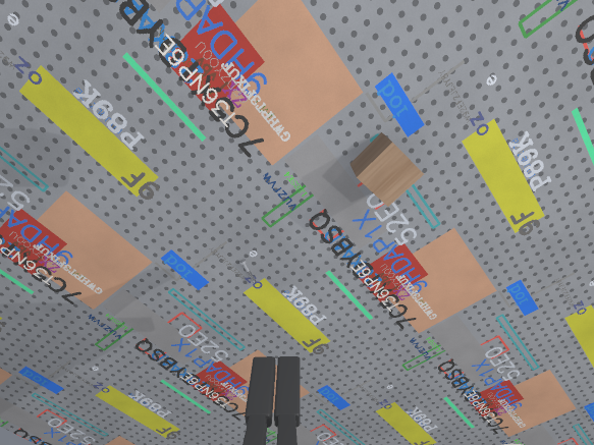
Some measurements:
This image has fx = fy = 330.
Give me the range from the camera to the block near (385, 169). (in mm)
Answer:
209 millimeters.
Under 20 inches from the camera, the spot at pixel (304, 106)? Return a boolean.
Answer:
True
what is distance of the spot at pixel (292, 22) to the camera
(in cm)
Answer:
20.0 centimeters.
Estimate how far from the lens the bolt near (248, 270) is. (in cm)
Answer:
27.6 centimeters.
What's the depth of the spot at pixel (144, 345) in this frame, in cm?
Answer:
32.0 centimeters.
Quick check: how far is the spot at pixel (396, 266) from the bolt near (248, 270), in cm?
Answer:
12.5 centimeters.
